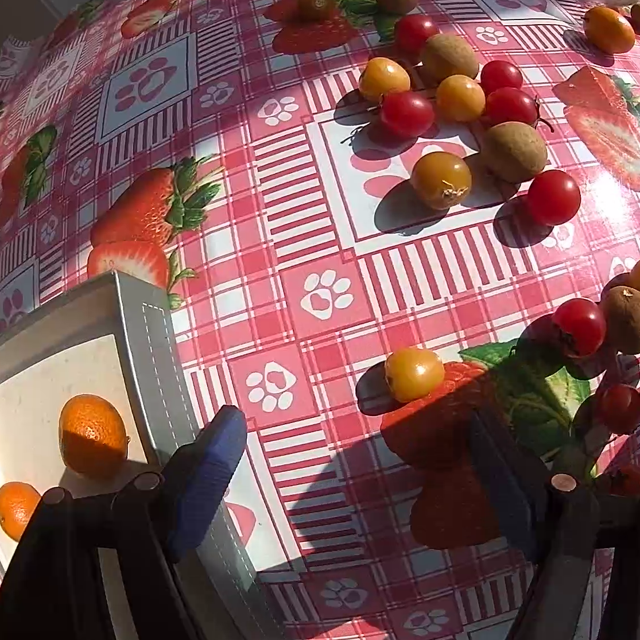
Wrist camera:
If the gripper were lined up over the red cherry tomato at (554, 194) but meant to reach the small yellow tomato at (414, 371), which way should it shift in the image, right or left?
left
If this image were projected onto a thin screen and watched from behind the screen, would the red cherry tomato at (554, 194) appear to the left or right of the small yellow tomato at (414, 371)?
left
